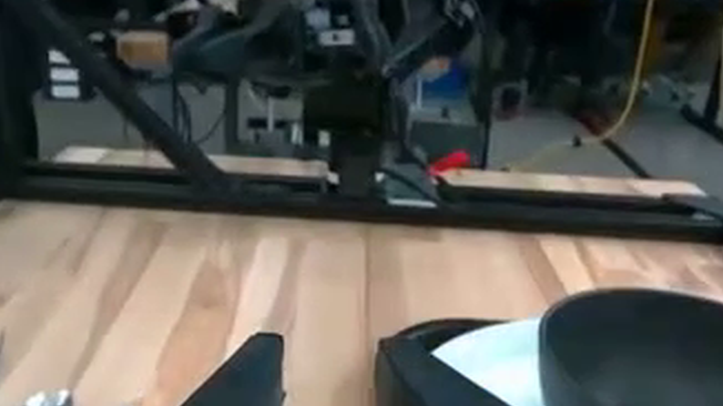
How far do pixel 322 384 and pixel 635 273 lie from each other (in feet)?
1.094

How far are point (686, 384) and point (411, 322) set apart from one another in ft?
0.642

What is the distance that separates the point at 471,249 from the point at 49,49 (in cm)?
46.5

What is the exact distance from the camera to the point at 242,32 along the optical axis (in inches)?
20.25

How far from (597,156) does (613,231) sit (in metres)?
3.003

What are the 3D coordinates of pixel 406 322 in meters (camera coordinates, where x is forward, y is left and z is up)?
(0.545, -0.033, -0.090)

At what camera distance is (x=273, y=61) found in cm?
51.8

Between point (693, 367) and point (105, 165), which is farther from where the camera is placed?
point (105, 165)

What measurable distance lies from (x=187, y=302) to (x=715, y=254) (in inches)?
19.57

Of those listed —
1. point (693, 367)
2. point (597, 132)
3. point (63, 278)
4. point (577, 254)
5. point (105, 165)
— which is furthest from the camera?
point (597, 132)

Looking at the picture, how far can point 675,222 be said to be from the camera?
741 mm

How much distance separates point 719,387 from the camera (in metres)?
0.404

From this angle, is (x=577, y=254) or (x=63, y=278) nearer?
(x=63, y=278)

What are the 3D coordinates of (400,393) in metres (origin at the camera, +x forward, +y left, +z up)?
(0.092, -0.005, -0.024)

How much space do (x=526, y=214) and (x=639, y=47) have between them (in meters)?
3.757

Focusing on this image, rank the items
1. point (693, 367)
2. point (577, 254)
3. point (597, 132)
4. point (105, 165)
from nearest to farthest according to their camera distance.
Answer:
point (693, 367), point (577, 254), point (105, 165), point (597, 132)

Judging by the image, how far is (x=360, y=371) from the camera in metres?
0.479

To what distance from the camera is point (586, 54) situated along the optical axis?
4.213 metres

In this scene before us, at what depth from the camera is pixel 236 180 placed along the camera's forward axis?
74.4 centimetres

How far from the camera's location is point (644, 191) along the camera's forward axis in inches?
32.75

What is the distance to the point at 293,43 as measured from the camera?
517mm

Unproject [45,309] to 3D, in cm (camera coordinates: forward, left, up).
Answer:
(51.5, 23.8, -8.0)

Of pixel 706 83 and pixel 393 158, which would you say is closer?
pixel 393 158
